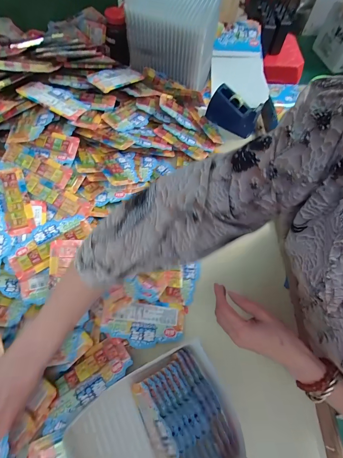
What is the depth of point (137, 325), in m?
0.444
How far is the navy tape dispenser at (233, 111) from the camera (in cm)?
68.1
